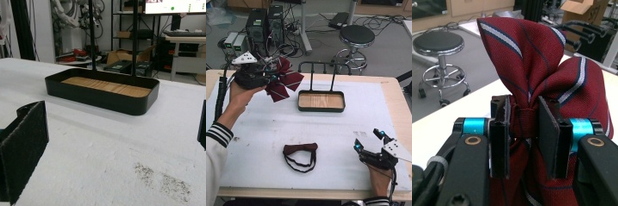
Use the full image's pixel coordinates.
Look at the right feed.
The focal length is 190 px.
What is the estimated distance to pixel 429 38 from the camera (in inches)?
45.26

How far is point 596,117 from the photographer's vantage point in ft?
0.307

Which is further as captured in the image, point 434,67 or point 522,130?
point 434,67

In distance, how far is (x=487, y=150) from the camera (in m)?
0.063

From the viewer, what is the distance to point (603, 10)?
219.0cm

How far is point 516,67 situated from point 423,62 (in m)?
1.901

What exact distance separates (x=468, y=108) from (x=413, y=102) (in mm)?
1083

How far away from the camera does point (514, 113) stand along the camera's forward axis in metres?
0.089

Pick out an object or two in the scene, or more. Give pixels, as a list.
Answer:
- striped bow tie (538, 72)

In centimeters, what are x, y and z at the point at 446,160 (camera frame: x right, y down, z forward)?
(-2.5, 2.1, 6.6)

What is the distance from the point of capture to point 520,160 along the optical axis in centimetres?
9.1

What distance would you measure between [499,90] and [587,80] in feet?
1.294

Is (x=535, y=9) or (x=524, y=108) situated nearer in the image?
(x=524, y=108)

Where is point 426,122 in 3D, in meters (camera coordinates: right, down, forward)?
(-0.183, 0.040, 0.372)

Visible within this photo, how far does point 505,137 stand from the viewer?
7.3 cm

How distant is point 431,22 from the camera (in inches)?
92.30

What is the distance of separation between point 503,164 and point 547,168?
0.066ft

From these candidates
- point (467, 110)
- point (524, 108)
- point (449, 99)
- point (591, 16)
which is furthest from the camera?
point (591, 16)
